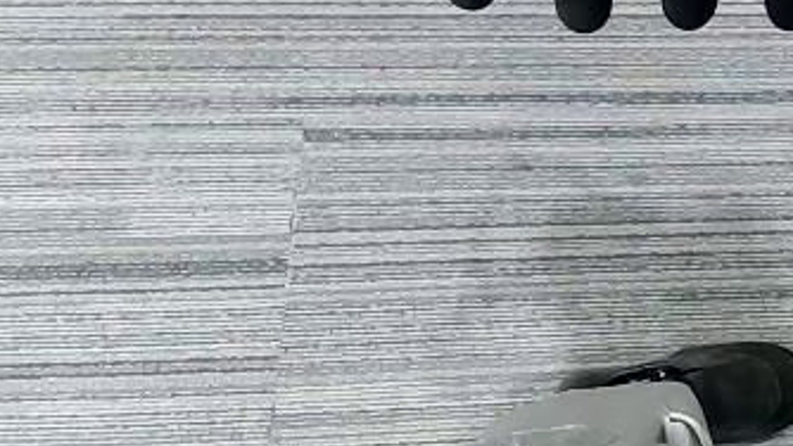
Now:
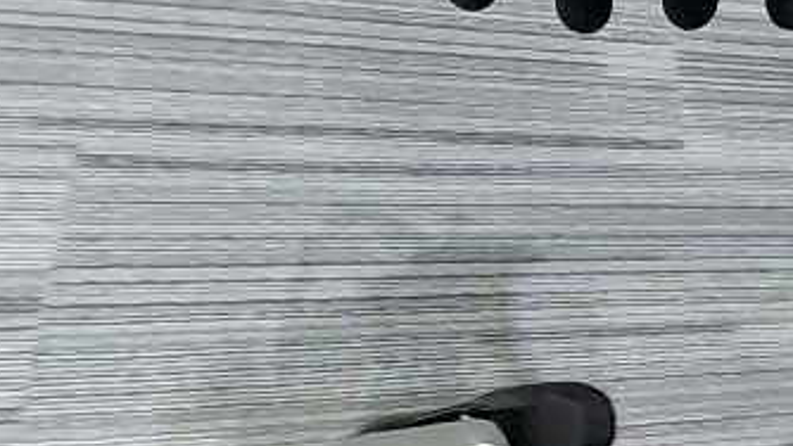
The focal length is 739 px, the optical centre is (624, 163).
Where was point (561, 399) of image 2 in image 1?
[752, 360]
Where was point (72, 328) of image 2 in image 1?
[312, 286]
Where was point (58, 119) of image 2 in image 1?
[285, 99]
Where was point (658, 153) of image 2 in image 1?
out of view
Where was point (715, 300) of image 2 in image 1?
out of view
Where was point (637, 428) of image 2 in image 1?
out of view
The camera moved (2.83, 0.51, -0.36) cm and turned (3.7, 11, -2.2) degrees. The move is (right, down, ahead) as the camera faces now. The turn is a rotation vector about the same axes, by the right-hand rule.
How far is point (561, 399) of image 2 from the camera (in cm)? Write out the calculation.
In image 1: (752, 360)
Lens distortion: small
Corrected for the turn = (752, 360) rotated by (-3.7, -11, 2.2) degrees = (601, 411)
Parallax in x = 601 - 561 = 40 px
Pixels from centre = 601 - 624 = -23 px
Depth = (focal length * move right - pixels from centre * move ahead) / parallax = (739 * 2.83 - (-23) * (-0.36)) / 40 = (2091.37 - 8.28) / 40 = 2083.09 / 40 = 52.1 cm
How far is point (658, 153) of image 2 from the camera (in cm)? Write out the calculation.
In image 1: out of view, so can't triangulate
Estimated depth ~ 62.4 cm
